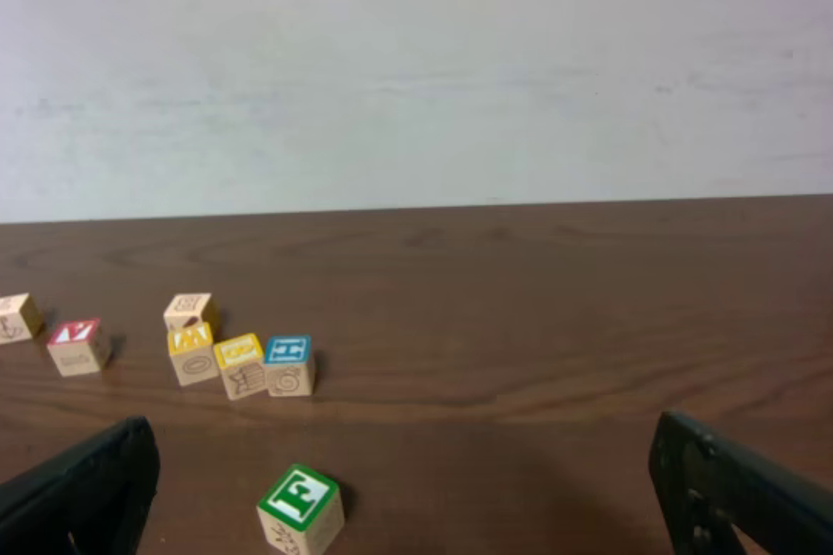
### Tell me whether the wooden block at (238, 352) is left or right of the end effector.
It's left for the wooden block at (238, 352).

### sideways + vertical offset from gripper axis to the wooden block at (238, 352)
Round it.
It's 11 cm to the left and 12 cm down.

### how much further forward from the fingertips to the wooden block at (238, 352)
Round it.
Approx. 22 cm.

